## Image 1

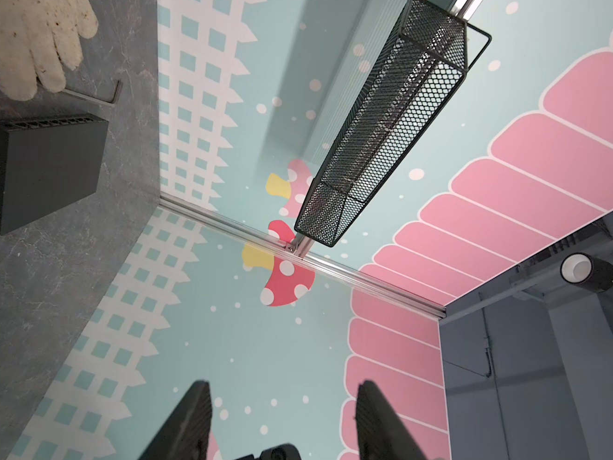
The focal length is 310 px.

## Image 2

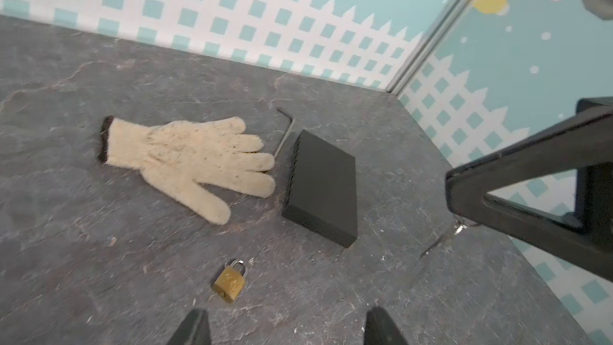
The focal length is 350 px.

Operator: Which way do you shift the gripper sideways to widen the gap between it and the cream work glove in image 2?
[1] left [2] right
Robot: [2] right
